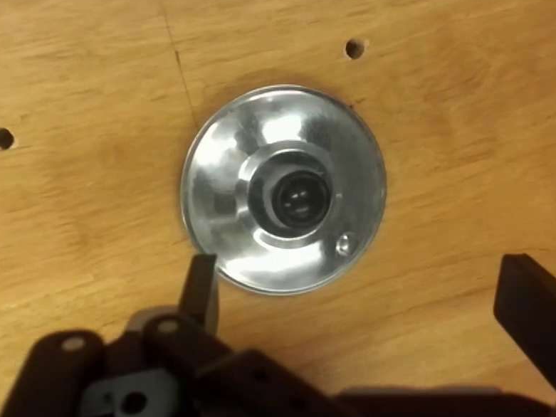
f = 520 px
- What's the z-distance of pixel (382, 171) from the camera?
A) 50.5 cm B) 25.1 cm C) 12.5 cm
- B
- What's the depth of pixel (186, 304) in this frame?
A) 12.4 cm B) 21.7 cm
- A
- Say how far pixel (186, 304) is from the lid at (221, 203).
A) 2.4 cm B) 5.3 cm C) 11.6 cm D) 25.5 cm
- C
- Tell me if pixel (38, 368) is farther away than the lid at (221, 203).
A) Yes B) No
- B
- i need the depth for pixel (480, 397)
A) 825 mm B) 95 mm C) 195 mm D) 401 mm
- B
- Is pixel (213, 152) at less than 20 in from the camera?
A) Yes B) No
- A
